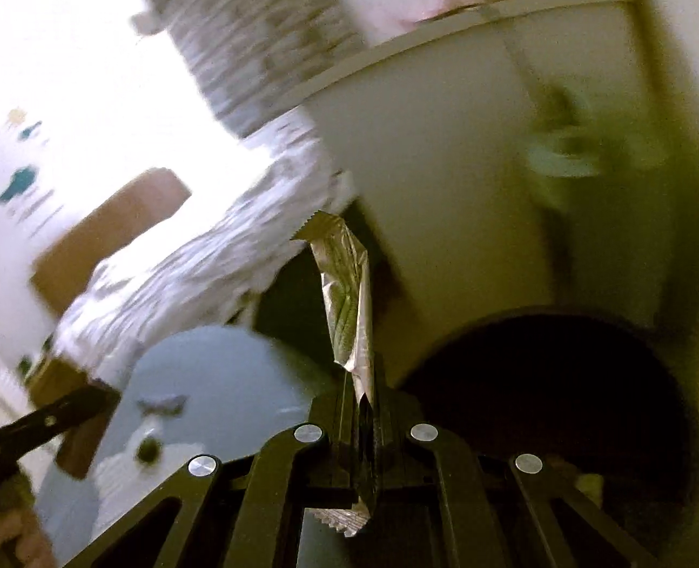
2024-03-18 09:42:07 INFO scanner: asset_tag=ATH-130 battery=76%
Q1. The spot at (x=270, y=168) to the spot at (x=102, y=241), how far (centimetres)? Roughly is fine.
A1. 156cm

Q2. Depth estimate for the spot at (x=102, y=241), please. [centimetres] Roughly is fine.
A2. 204cm

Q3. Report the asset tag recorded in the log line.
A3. The asset tag is ATH-130.

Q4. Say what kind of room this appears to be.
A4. A bedroom

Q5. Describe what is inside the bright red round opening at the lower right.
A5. The round opening at the lower right is black, not red, and its inside is mostly too dark to make out.

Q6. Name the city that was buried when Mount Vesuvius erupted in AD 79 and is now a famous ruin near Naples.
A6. The city was Pompeii.

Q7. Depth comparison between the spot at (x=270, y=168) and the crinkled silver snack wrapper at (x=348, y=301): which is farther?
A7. the spot at (x=270, y=168)

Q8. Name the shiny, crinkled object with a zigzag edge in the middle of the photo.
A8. An empty wrapper

